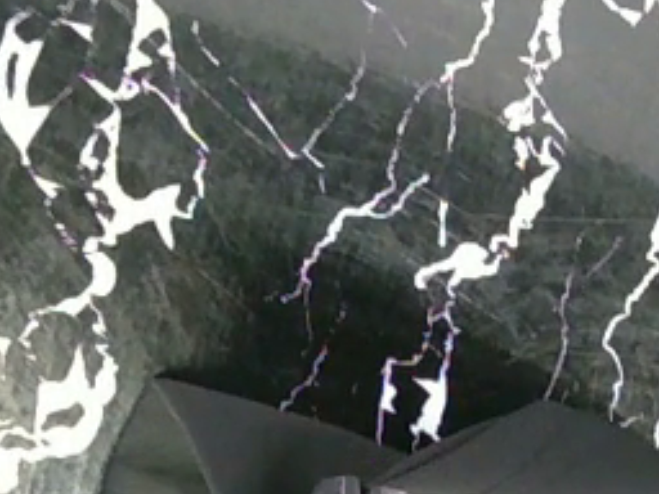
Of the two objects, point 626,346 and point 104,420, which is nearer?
point 104,420

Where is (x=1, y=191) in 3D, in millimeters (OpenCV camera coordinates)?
(-76, -12, 240)

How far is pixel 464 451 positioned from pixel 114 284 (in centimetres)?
9.4

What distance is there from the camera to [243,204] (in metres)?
0.251

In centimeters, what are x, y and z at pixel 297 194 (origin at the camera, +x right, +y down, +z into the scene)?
(-0.8, -1.2, 25.4)

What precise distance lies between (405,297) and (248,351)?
0.140 feet

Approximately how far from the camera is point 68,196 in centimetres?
24.3

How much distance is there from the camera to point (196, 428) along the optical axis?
0.798 ft

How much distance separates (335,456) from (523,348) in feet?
0.194

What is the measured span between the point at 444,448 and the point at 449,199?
6.5 cm

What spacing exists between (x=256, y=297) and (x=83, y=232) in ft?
0.144

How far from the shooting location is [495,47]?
0.262 metres

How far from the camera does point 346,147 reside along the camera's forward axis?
256mm

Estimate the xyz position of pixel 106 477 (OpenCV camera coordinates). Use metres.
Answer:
(-0.055, 0.057, 0.247)

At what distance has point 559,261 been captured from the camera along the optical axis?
26.9cm

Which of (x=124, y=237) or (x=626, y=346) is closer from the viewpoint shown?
(x=124, y=237)

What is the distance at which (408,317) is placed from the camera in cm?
26.1

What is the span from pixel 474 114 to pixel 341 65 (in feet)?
0.120

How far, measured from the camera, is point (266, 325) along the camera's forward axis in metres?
0.254

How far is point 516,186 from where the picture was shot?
265mm

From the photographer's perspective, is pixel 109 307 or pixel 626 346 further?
pixel 626 346
